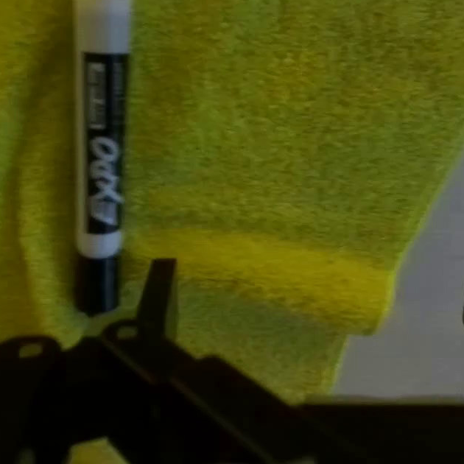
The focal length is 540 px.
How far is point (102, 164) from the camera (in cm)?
19.0
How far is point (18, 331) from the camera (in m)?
0.230
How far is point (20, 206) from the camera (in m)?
0.208
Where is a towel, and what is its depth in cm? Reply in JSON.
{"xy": [332, 43], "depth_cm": 19.1}
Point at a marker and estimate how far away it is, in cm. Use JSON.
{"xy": [103, 9], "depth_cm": 17.3}
